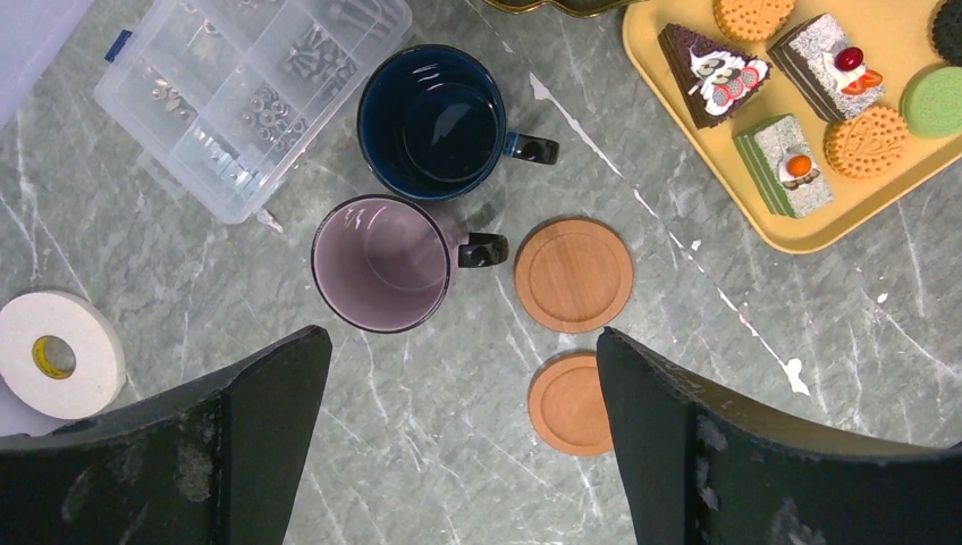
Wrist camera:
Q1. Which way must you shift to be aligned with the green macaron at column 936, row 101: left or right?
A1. right

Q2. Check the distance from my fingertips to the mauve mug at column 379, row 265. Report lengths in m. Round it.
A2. 0.25 meters

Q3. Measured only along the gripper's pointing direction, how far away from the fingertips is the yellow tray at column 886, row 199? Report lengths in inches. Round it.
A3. 7 inches

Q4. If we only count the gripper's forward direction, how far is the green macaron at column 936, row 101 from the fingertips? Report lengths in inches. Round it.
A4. 8 inches

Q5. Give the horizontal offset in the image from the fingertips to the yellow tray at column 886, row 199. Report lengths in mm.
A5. right 285 millimeters

